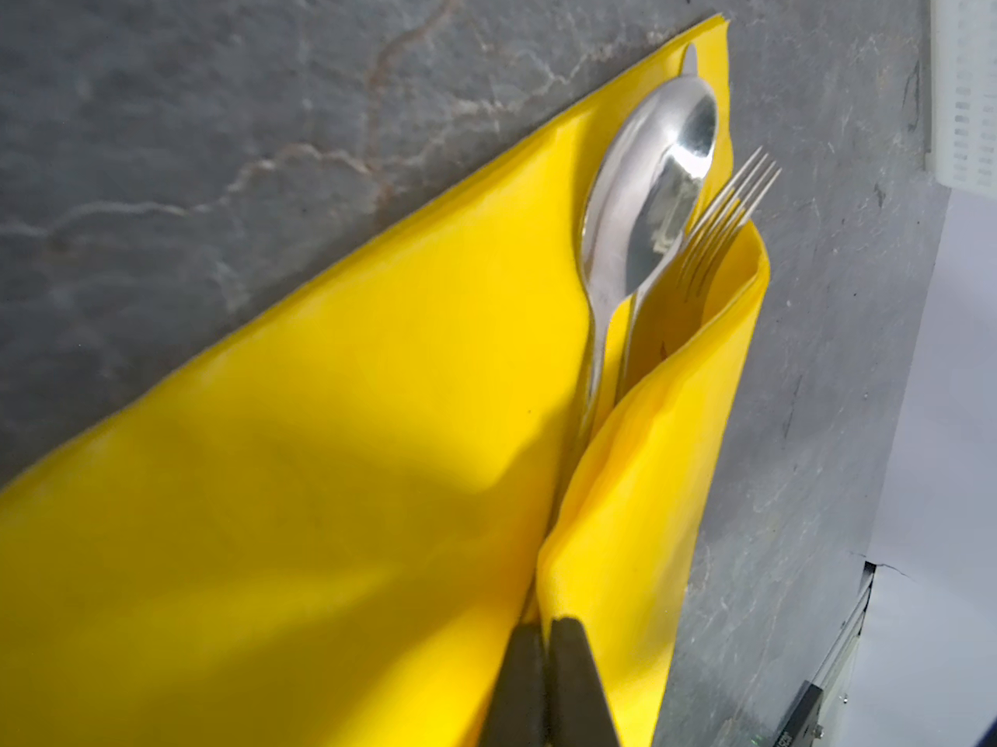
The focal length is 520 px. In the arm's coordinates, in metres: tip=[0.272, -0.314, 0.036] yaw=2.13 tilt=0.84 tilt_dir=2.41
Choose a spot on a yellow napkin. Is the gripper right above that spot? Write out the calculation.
Yellow napkin: pixel (202, 636)
Spot straight below the gripper: (465, 609)
Offset right in the image ≈ -0.044 m
Offset up in the image ≈ 0.022 m, after correcting for the viewing angle (in raw pixels, the point is below the landing spot)
Image right, in the arm's axes = (cos(yaw), sin(yaw)) = (cos(2.13), sin(2.13)) = (-0.531, 0.848)
Image up, in the arm's axes = (-sin(yaw), cos(yaw)) = (-0.848, -0.531)
Move = offset right * image right + offset up * image up = -0.044 * (-0.531, 0.848) + 0.022 * (-0.848, -0.531) = (0.005, -0.049) m
Target = tip + move = (0.272, -0.314) + (0.005, -0.049) = (0.277, -0.363) m
Distance to move = sqrt(0.005^2 + (-0.049)^2) = 0.049 m
Lined up (within 0.02 m)? 0.049 >= 0.02, so no
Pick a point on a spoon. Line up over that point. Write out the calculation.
Spoon: pixel (653, 173)
Spot straight below the gripper: (465, 609)
Offset right in the image ≈ 0.038 m
Offset up in the image ≈ 0.079 m
Image right, in the arm's axes = (cos(yaw), sin(yaw)) = (cos(2.13), sin(2.13)) = (-0.531, 0.848)
Image up, in the arm's axes = (-sin(yaw), cos(yaw)) = (-0.848, -0.531)
Move = offset right * image right + offset up * image up = 0.038 * (-0.531, 0.848) + 0.079 * (-0.848, -0.531) = (-0.087, -0.010) m
Target = tip + move = (0.272, -0.314) + (-0.087, -0.010) = (0.185, -0.324) m
Distance to move = sqrt((-0.087)^2 + (-0.010)^2) = 0.088 m
Lined up before the move (within 0.02 m)? 0.088 >= 0.02, so no
